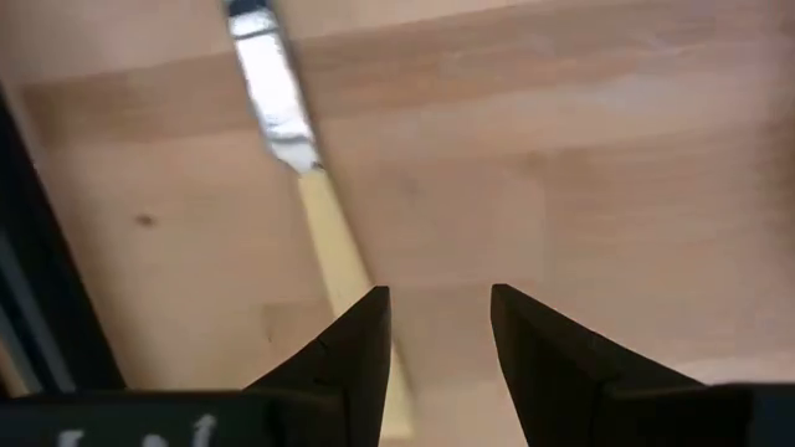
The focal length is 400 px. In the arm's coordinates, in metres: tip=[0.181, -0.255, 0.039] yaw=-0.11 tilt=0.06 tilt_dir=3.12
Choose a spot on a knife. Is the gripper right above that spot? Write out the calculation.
Knife: pixel (255, 30)
Spot straight below the gripper: (435, 248)
Offset right in the image: about -0.056 m
Offset up in the image: about 0.070 m
Image right, in the arm's axes = (cos(yaw), sin(yaw)) = (cos(-0.11), sin(-0.11)) = (0.994, -0.110)
Image up, in the arm's axes = (-sin(yaw), cos(yaw)) = (0.110, 0.994)
Move = offset right * image right + offset up * image up = -0.056 * (0.994, -0.110) + 0.070 * (0.110, 0.994) = (-0.048, 0.076) m
Target = tip + move = (0.181, -0.255) + (-0.048, 0.076) = (0.133, -0.179) m
Distance to move = sqrt((-0.048)^2 + 0.076^2) = 0.090 m
Lined up (within 0.02 m)? 0.090 >= 0.02, so no
